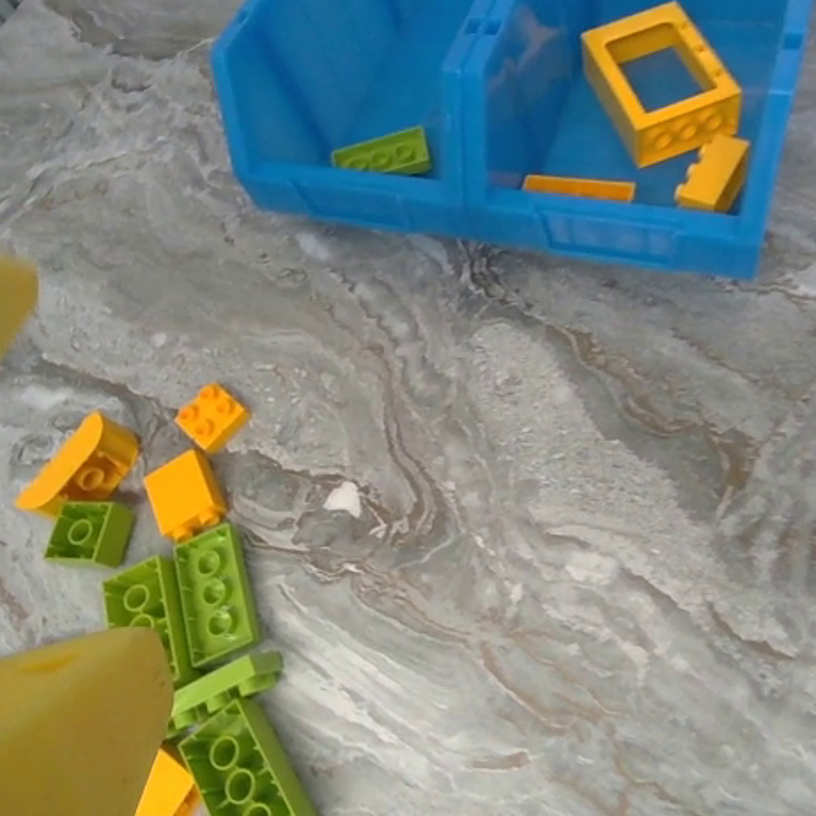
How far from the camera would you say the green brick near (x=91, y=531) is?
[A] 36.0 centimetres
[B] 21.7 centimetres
A
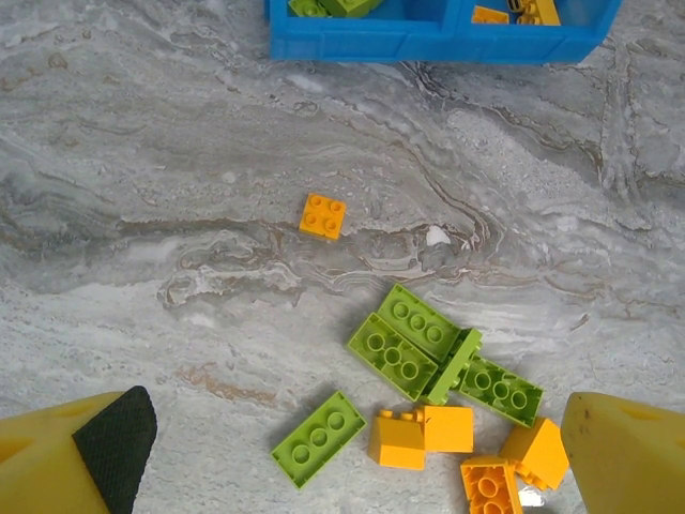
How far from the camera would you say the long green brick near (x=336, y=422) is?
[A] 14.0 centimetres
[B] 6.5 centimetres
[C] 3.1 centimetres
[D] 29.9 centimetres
D
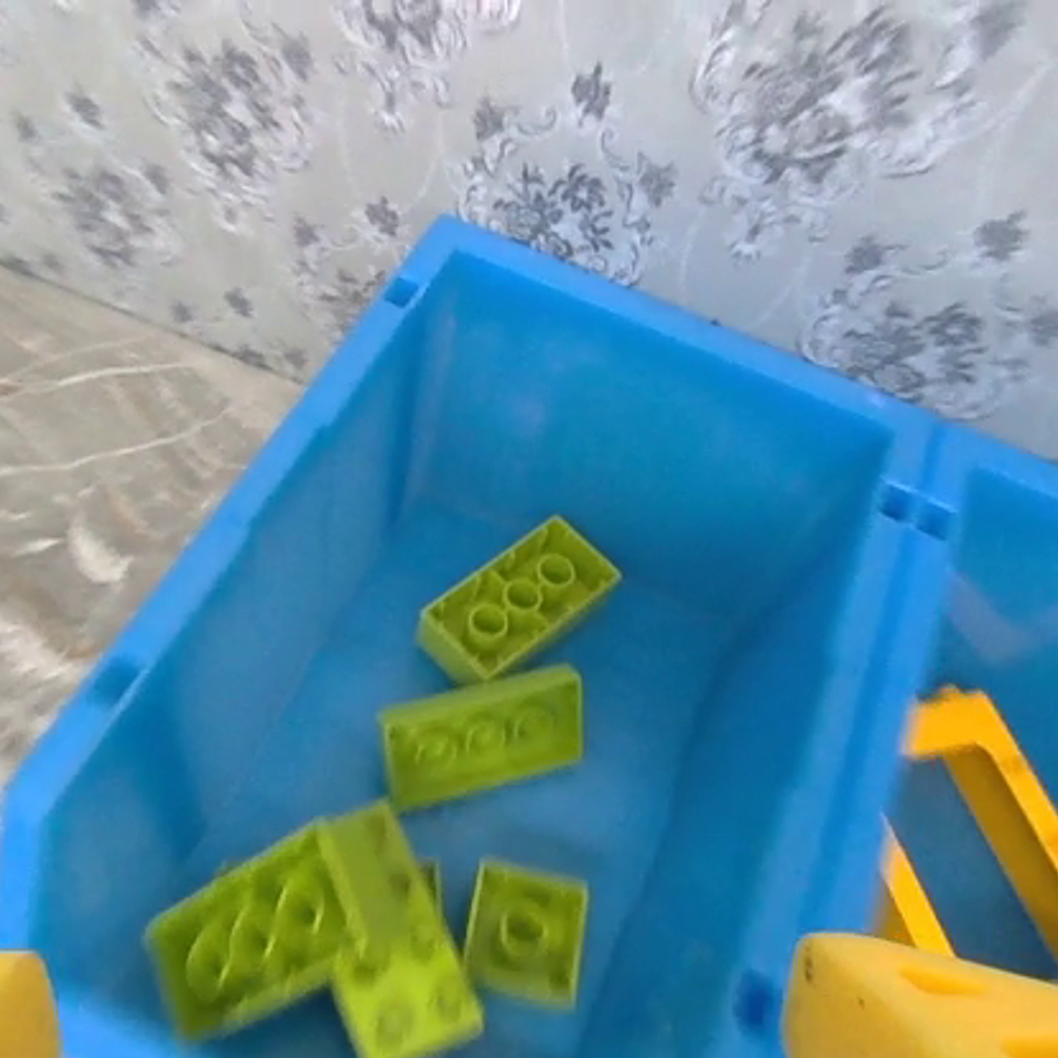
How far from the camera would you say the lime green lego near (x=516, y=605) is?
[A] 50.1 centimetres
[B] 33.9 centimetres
B
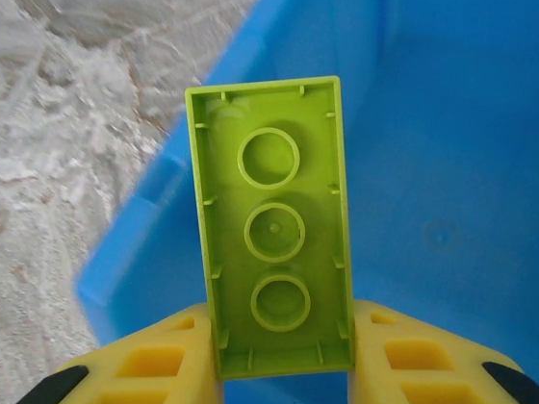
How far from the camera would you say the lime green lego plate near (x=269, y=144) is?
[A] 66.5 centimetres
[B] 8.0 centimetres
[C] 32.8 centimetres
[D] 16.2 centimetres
B
